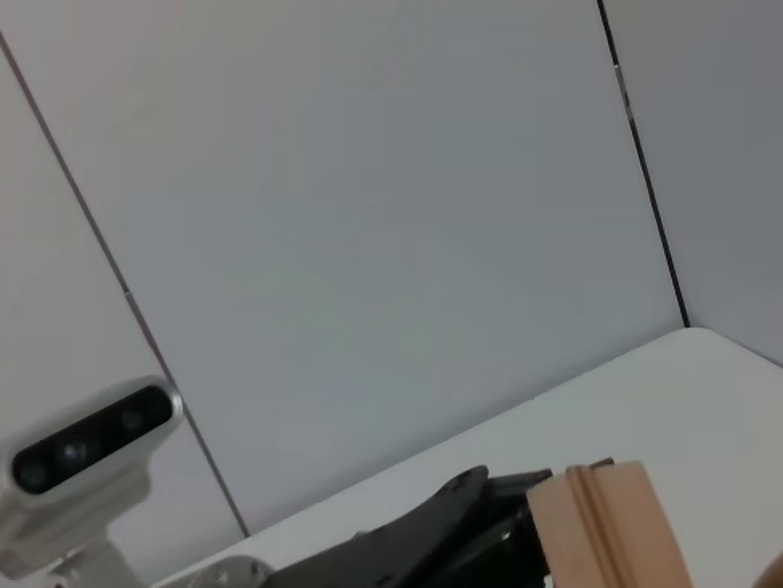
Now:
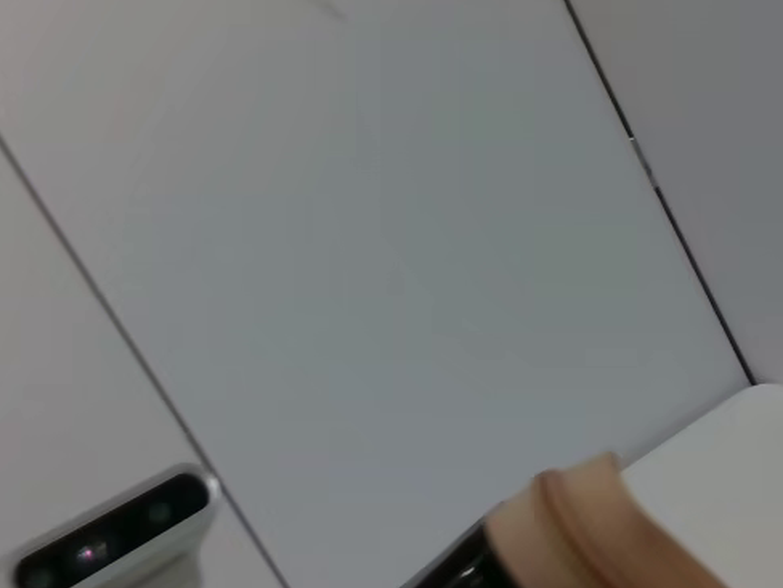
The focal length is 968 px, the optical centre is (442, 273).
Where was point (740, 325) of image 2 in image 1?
[687, 269]
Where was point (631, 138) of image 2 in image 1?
[615, 66]
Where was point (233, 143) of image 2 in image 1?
[212, 11]
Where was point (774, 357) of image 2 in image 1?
[710, 307]
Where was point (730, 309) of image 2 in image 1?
[681, 252]
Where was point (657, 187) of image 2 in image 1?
[632, 120]
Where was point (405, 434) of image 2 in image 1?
[347, 328]
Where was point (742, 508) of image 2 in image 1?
[658, 446]
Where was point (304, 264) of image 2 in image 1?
[269, 147]
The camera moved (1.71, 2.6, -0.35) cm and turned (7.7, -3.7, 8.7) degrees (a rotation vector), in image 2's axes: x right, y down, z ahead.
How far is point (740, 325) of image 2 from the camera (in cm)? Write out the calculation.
Match in image 1: (687, 269)
Lens distortion: small
Without the rotation = (687, 269) rotated by (-7.7, 3.7, -8.7) degrees = (763, 358)
Shift in y = 358 - 325 = 33 px
Pixels from centre = 358 - 273 = 85 px
Depth = (focal length * move down - pixels from centre * move ahead) / shift = (968 * 2.6 - 85 * (-0.35)) / 33 = (2516.8 - (-29.75)) / 33 = 2546.55 / 33 = 77.2 cm
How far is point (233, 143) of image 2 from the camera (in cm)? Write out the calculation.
Match in image 1: (212, 11)
Lens distortion: small
Without the rotation = (212, 11) rotated by (-7.7, 3.7, -8.7) degrees = (256, 180)
Shift in y = 180 - 143 = 37 px
Pixels from centre = 180 - 273 = -93 px
Depth = (focal length * move down - pixels from centre * move ahead) / shift = (968 * 2.6 - (-93) * (-0.35)) / 37 = (2516.8 - 32.55) / 37 = 2484.25 / 37 = 67.1 cm
